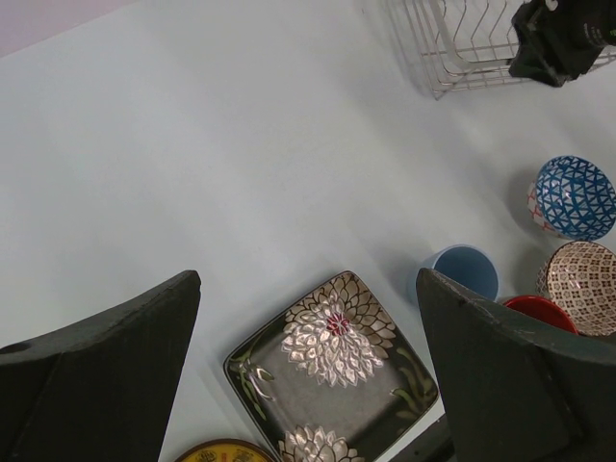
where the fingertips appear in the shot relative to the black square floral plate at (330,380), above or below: Above.
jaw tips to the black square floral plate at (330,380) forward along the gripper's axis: 6.7 centimeters.
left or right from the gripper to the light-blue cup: Right.
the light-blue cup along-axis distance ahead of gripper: 16.1 centimeters.
